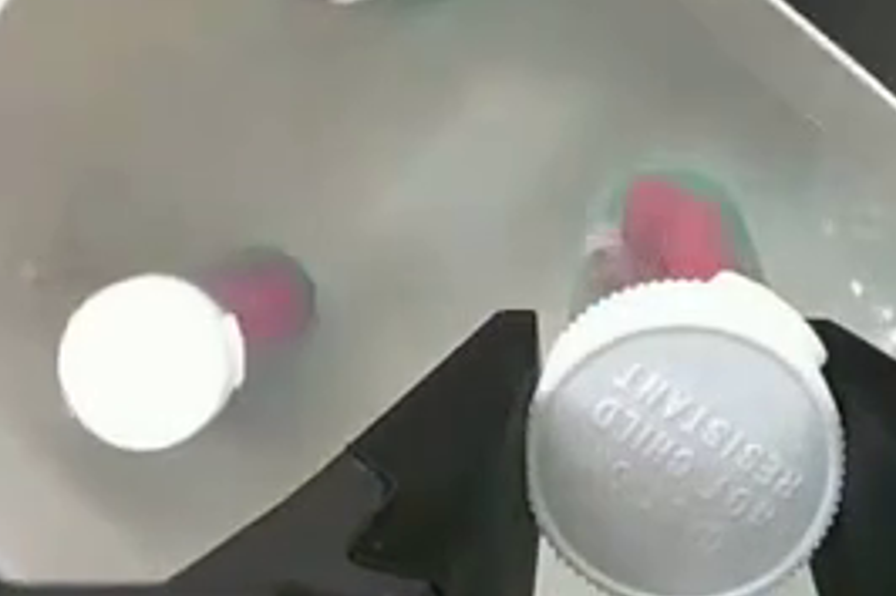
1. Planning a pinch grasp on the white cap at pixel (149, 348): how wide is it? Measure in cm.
~2.9 centimetres
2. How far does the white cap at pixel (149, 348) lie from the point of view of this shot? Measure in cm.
~17.7 centimetres
